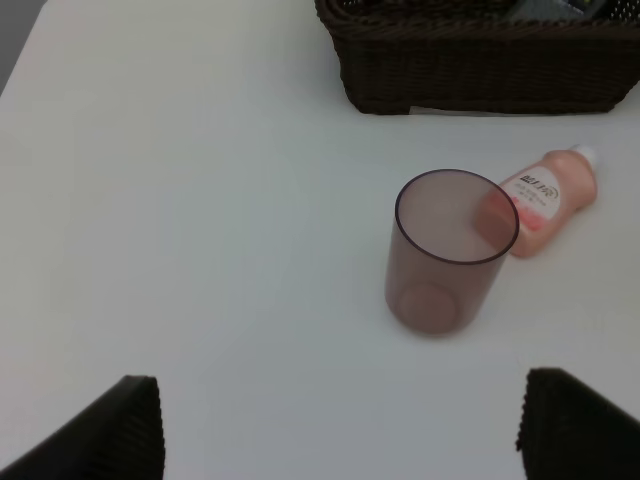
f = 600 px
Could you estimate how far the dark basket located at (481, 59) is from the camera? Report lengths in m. 0.469
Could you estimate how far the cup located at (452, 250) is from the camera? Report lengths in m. 0.383
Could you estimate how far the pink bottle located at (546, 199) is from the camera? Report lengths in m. 0.422
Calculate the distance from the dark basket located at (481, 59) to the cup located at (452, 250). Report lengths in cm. 17.4
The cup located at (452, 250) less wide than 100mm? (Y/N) Y
